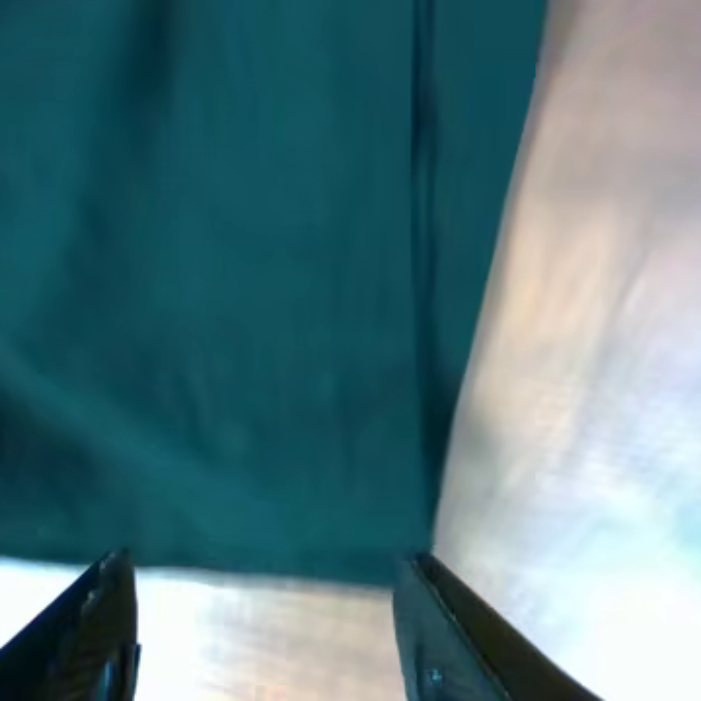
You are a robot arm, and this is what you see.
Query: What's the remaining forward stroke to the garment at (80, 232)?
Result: 0.158 meters
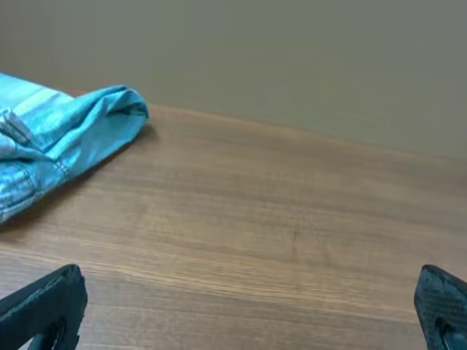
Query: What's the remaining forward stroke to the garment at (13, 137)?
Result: 0.217 meters
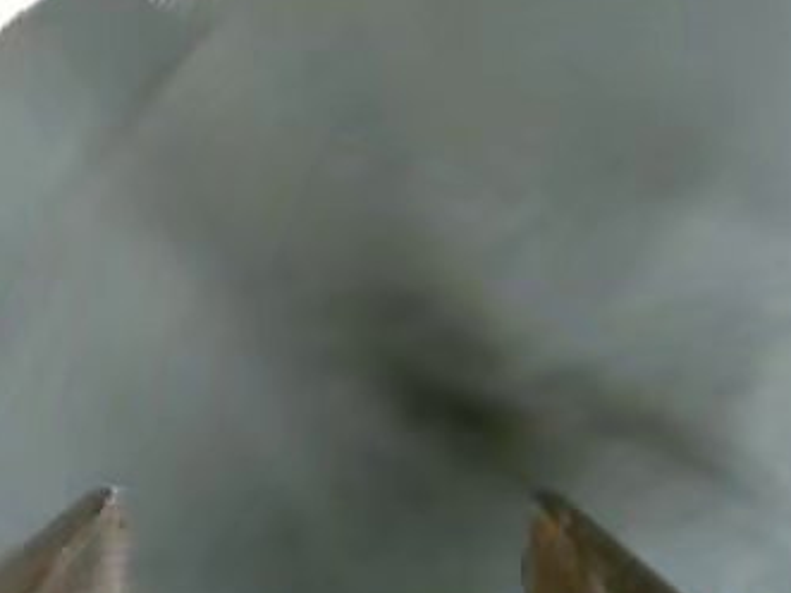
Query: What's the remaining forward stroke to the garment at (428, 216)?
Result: 0.164 meters
